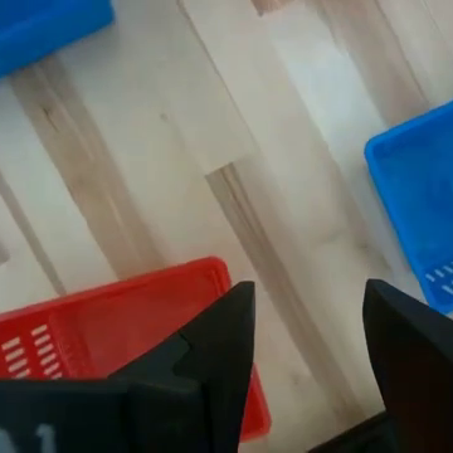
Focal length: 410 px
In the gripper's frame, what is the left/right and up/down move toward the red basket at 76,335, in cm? It needs 15.6 cm to the left and 12.3 cm down.
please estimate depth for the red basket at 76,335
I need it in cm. 29.9 cm or so.
